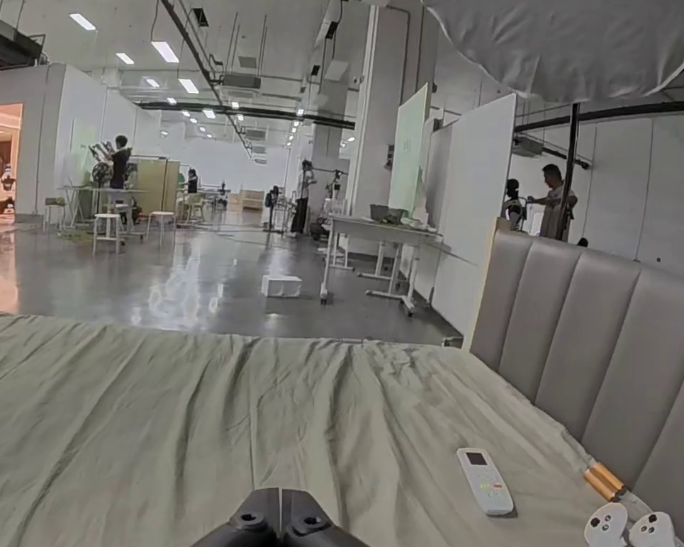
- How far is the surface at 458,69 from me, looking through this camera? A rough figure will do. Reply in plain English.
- Its depth is about 21 feet.
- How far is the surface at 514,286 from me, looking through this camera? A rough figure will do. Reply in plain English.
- Its depth is about 3 feet.
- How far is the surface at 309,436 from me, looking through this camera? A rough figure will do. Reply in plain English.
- Its depth is about 2 feet.
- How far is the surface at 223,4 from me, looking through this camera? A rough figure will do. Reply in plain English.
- Its depth is about 20 feet.
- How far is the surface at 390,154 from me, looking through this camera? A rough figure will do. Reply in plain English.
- Its depth is about 19 feet.
